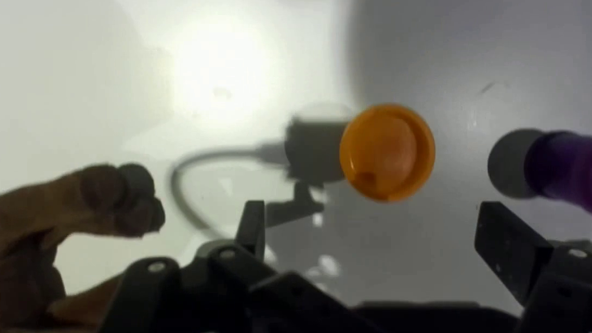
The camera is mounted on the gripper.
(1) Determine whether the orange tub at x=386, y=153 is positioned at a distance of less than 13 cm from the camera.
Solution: no
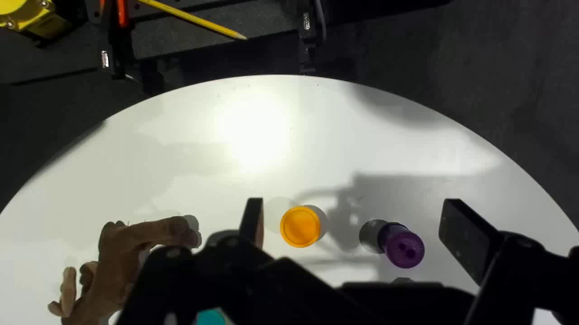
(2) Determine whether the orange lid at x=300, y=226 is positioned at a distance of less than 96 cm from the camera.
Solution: yes
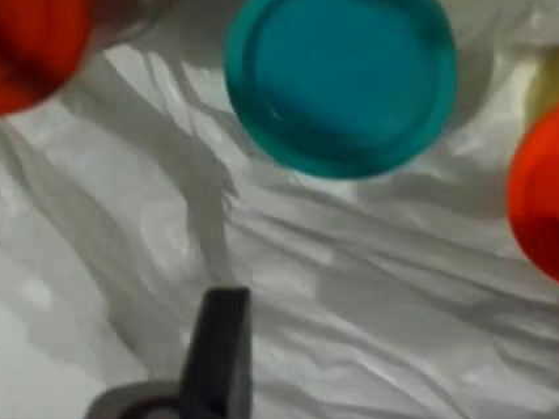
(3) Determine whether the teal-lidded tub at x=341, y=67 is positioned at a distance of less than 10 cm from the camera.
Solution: no
